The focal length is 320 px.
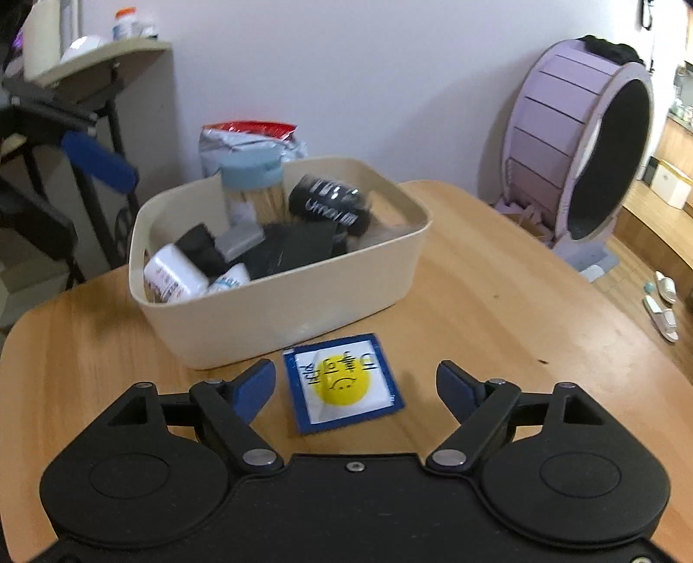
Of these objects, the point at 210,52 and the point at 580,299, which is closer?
the point at 580,299

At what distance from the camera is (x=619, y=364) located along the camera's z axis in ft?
0.63

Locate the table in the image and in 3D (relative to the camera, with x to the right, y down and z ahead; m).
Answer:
[497,303], at (0.112, 0.008, 0.233)

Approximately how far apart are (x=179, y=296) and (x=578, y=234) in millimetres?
1231

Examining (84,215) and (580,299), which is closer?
(580,299)

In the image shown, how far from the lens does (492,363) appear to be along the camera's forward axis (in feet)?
0.64

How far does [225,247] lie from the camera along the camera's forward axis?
0.18 meters

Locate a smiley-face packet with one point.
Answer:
(341, 383)

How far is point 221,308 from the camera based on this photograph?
14.3cm

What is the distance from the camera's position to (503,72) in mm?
759

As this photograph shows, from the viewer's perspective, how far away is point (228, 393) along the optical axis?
9.0cm

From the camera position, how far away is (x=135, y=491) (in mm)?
43

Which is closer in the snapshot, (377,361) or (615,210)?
(377,361)

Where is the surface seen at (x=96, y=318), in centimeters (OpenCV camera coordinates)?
(-20.4, 2.1, 19.7)

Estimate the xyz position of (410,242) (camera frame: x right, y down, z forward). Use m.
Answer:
(0.033, -0.028, 0.182)

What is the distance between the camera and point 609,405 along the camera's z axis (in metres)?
0.17

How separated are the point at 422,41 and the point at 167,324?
871 millimetres

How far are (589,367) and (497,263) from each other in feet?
0.40

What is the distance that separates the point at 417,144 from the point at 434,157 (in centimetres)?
8.0
